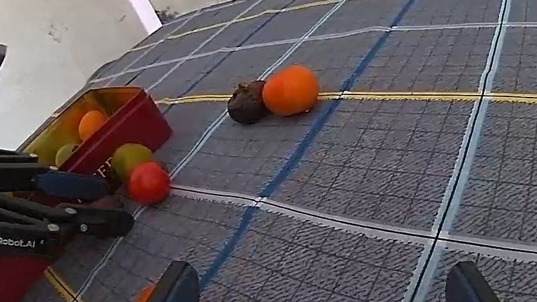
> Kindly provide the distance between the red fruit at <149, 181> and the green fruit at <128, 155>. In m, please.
0.043 m
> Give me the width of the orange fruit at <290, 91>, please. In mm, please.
41 mm
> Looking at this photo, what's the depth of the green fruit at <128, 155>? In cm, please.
28.2 cm
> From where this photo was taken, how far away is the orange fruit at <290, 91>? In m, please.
0.272 m
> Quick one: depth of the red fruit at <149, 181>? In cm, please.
25.8 cm
